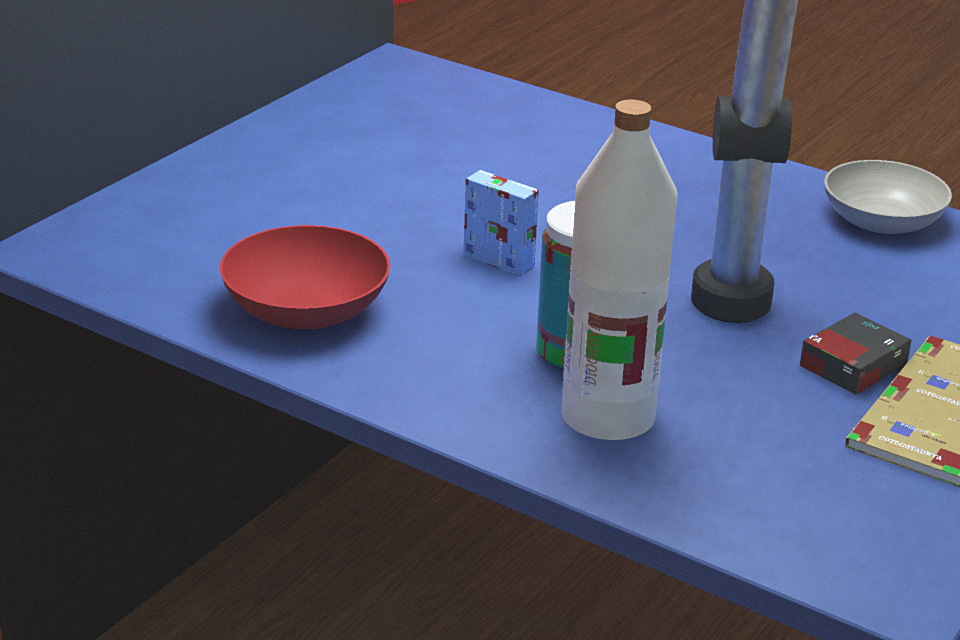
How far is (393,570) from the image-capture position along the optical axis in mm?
2434

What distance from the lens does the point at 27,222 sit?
195.4 cm

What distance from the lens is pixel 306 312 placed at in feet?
5.692

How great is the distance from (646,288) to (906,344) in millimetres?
330

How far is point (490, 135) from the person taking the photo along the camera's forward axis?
2194 mm

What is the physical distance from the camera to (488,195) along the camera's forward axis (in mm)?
1877

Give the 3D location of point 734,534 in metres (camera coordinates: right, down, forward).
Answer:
(0.216, 0.182, 1.531)

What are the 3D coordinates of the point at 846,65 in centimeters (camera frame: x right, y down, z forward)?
(80.9, -56.2, 398.5)

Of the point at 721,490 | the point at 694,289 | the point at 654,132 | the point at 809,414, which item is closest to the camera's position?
the point at 721,490

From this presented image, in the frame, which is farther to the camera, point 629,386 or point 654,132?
point 654,132

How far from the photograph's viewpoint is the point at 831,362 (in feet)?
5.680

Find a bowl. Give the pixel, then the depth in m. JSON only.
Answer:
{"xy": [305, 275], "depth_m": 1.868}

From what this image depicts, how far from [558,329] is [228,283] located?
328 mm

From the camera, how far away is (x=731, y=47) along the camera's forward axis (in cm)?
405.4

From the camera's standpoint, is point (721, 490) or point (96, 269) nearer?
point (721, 490)

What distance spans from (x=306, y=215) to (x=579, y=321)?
0.503 m

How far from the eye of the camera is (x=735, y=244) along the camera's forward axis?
1.801 metres

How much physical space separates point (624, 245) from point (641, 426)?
19.5cm
